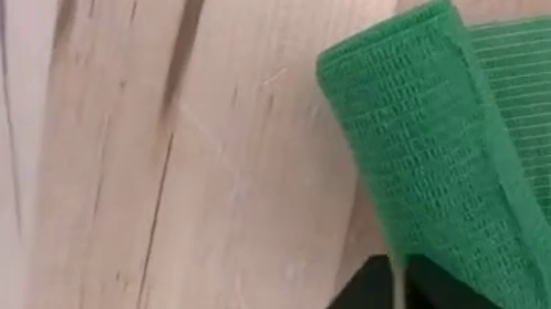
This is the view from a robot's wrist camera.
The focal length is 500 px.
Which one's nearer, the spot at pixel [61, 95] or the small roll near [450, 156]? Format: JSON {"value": "small roll near [450, 156]"}
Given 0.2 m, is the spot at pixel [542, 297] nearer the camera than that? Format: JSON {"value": true}
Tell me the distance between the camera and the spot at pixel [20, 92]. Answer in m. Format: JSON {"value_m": 0.151}
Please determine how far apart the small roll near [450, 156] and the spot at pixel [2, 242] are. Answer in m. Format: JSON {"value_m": 0.131}
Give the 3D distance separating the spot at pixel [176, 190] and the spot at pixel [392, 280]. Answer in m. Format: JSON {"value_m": 0.080}
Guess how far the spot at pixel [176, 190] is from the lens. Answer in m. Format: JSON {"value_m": 0.149}
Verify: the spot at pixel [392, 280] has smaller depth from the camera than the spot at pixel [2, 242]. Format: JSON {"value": true}
